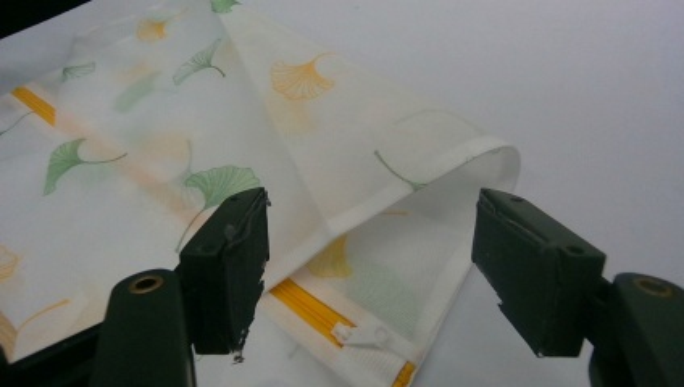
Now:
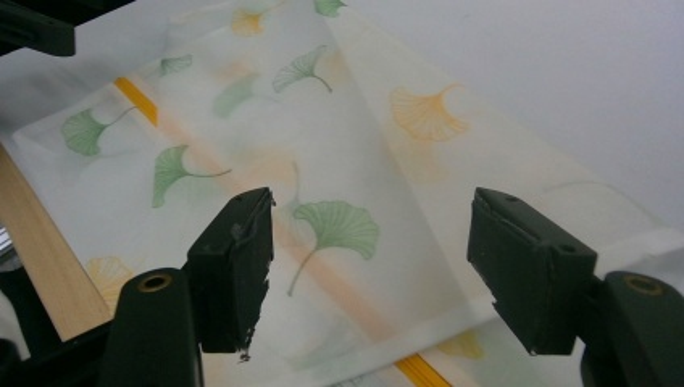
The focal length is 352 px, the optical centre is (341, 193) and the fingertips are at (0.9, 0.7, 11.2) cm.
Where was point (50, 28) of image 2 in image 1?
out of view
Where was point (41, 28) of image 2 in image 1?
out of view
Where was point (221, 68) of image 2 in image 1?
[125, 70]
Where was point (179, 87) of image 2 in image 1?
[81, 91]
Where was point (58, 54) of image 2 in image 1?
out of view
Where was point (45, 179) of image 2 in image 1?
out of view
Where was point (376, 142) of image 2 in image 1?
[260, 110]
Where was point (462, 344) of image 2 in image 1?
[333, 265]
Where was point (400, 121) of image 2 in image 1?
[278, 88]
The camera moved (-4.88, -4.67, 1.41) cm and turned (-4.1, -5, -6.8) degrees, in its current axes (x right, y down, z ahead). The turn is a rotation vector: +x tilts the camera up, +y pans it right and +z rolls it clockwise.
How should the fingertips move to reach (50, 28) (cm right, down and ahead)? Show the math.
Match in image 1: out of view, so can't triangulate
Depth by eye ≈ 21.7 cm
Right of the camera ≈ -18.1 cm
Down from the camera ≈ -10.3 cm
From the fingertips = (right, down, depth) - fingertips = (-18.1, -10.3, 21.7) - (0.9, 0.7, 11.2) = (-19.0, -11.0, 10.5) cm
If I closed now, would that point be between the fingertips? no
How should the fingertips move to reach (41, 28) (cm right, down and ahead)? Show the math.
Match in image 1: out of view, so can't triangulate
Depth by eye ≈ 21.6 cm
Right of the camera ≈ -18.6 cm
Down from the camera ≈ -10.2 cm
From the fingertips = (right, down, depth) - fingertips = (-18.6, -10.2, 21.6) - (0.9, 0.7, 11.2) = (-19.5, -10.9, 10.4) cm
If I closed now, would that point be between the fingertips? no
